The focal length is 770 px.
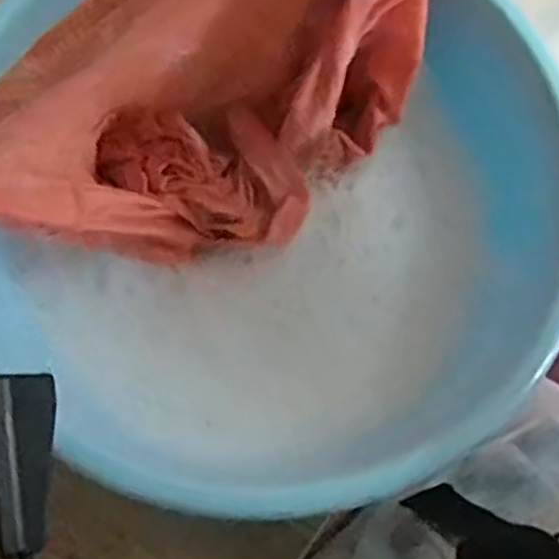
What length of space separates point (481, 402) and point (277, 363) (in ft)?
0.427

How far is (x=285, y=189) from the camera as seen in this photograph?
0.499m

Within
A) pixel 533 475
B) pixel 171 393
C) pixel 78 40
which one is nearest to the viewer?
pixel 78 40

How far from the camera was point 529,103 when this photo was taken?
495 millimetres

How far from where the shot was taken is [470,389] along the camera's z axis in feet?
1.569

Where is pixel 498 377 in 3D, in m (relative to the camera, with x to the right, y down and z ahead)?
(0.133, 0.059, 0.472)

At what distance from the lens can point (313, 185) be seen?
525 millimetres

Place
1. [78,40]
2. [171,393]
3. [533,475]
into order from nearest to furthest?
1. [78,40]
2. [533,475]
3. [171,393]

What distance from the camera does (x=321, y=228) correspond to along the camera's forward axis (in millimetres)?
525

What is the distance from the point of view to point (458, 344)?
49.7 centimetres

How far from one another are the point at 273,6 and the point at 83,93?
12.2 cm

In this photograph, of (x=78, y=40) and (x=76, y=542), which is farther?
(x=76, y=542)

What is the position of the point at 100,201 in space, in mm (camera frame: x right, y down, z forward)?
(-107, -47, 462)

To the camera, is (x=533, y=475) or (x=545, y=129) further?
(x=545, y=129)

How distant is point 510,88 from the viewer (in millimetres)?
495

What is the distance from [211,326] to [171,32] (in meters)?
0.186

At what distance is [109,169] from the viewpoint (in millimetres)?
522

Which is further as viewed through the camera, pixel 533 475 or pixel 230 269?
pixel 230 269

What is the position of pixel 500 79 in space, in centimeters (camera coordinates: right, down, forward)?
(14.2, -12.9, 49.6)

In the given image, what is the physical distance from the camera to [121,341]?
0.493m

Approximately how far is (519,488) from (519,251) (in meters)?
0.149

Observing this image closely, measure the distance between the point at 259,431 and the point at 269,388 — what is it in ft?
0.095

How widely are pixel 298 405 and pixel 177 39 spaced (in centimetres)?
23.6
